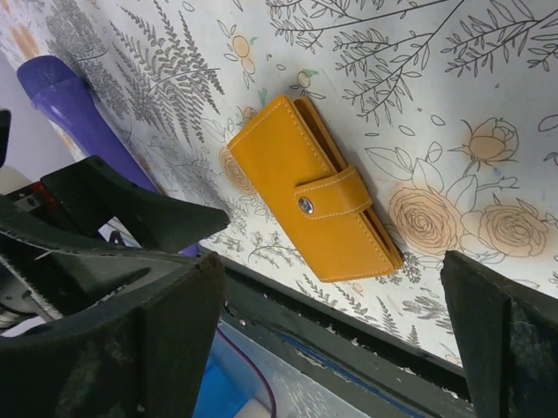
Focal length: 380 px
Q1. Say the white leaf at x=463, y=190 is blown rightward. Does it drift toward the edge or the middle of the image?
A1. the edge

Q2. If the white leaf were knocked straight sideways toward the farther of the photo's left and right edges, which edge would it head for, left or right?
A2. left

